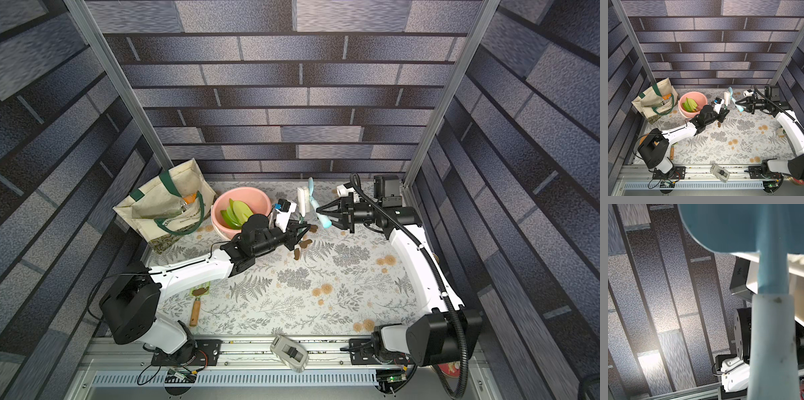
### i need the depth for the surface at (644, 373)
(Unit: centimetres) Digits only.
96.0

### Please report the distance between the lens and the surface at (705, 313). (Unit: centimetres) Digits only.
85.0

### I need to know which is nearer the camera, the surface at (709, 269) or the surface at (640, 365).
surface at (709, 269)

### the camera and the surface at (689, 332) less than 210 cm apart? True or false?
true

### What depth does the camera see the surface at (664, 316) at? (Unit: centimetres) Digits only.
86.8

### What is the true 3D distance from the surface at (664, 316) to the surface at (644, 373)? (Unit: centimetres) Digits only.
24.5

### What's the distance from my viewpoint to the surface at (673, 301)? (Unit: centimetres) Digits only.
84.4

